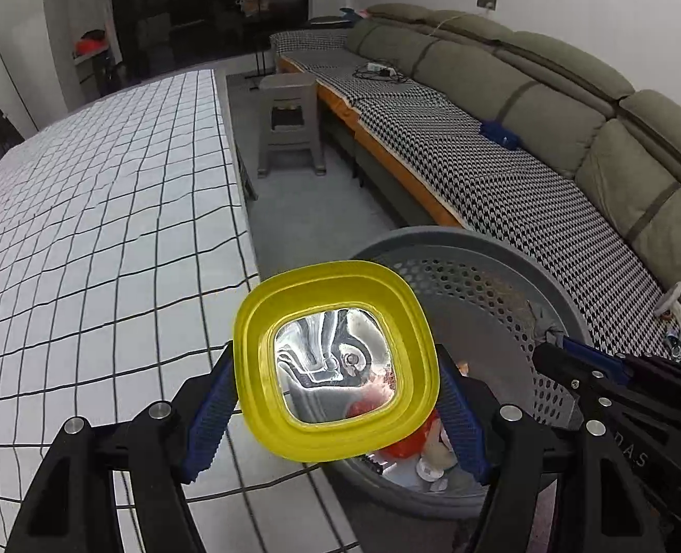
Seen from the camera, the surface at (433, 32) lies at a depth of 148.6 centimeters.
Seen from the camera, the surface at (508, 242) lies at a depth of 70.0 centimeters.
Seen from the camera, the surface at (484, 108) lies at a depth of 116.6 centimeters.
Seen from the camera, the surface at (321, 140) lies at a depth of 158.2 centimeters.
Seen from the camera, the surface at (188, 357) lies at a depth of 18.9 centimeters.
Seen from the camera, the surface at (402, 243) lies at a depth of 30.9 centimeters.
